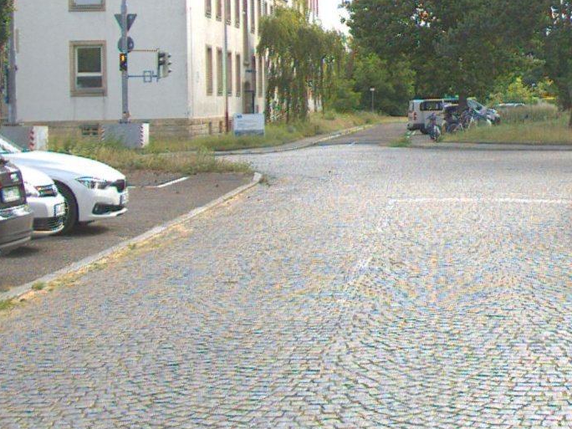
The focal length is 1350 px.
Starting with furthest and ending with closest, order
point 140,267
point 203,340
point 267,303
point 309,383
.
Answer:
point 140,267
point 267,303
point 203,340
point 309,383

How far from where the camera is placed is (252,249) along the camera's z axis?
50.6 feet

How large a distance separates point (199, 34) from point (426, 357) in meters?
54.0

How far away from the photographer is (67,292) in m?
13.1

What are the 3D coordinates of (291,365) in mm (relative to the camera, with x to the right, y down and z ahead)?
(43, 863, 8303)

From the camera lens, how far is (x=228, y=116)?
68536mm

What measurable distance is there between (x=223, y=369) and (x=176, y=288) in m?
4.13

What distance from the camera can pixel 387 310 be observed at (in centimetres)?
1032

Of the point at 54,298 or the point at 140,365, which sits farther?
the point at 54,298

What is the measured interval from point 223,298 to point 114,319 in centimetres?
109

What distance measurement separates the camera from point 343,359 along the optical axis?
846 centimetres

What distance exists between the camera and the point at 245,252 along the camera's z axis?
1546cm

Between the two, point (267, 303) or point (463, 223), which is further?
point (463, 223)

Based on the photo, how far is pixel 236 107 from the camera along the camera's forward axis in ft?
236

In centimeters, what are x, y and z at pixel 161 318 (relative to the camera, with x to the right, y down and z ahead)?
(-92, 74, 1059)

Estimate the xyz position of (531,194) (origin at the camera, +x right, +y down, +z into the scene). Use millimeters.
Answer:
(4163, -298, 22824)

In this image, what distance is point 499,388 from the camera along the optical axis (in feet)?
24.5

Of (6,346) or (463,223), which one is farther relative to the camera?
(463,223)

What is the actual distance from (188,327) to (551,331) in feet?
8.62

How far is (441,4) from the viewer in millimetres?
64969

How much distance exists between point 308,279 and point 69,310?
6.98 feet

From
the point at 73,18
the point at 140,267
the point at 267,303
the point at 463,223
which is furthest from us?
the point at 73,18

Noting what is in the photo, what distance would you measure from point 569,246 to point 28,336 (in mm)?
6643
